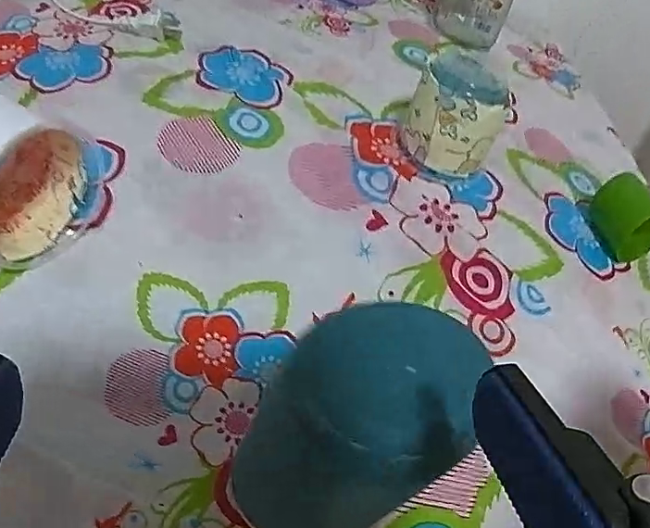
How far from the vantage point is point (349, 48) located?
1.602ft

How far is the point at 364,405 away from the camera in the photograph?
0.142 meters

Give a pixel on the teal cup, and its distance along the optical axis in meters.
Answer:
[368, 415], 0.141 meters

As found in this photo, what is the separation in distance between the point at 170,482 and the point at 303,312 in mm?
111

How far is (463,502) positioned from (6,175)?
0.971 ft

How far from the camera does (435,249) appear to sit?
1.136ft

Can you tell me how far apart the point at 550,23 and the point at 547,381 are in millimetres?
583

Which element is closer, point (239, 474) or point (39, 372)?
point (239, 474)

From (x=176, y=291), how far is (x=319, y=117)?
18.2cm

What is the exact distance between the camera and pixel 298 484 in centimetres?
16.3

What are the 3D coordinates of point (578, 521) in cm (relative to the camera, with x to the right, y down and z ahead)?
(4.1, 4.1, 7.8)

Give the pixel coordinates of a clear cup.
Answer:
[17, 179]

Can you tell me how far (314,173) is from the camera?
0.361 meters

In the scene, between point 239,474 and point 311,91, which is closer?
point 239,474

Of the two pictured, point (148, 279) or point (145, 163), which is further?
point (145, 163)

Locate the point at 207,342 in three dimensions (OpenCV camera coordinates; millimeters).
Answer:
(-55, 38, 264)

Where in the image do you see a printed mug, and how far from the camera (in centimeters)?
[456, 119], 36.0 centimeters

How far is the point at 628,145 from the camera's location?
865mm

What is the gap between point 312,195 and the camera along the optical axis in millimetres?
348

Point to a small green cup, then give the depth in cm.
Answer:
(629, 214), 36.9 cm

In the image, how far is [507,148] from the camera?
1.464ft
